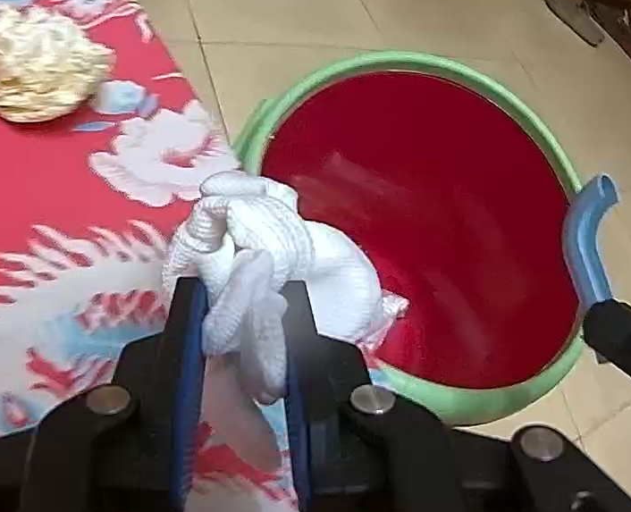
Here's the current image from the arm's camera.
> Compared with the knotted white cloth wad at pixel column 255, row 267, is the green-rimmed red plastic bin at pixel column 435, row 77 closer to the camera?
no
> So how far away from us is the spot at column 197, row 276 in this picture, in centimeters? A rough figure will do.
The depth is 12 cm.
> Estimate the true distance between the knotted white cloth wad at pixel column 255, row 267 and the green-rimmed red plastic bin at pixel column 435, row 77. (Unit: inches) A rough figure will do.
12 in
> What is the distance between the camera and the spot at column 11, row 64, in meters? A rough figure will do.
It's 0.19 m away.
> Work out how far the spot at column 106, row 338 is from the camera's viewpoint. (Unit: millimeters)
Depth: 185 mm.
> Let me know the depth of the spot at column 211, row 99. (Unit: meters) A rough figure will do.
Estimated at 1.02 m.
